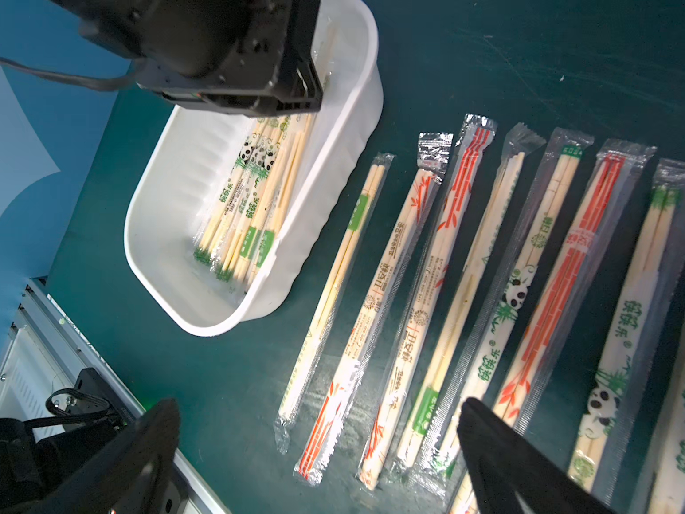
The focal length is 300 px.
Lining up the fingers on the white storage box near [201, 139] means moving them 110 mm left and 50 mm up.
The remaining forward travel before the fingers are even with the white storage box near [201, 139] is 245 mm.
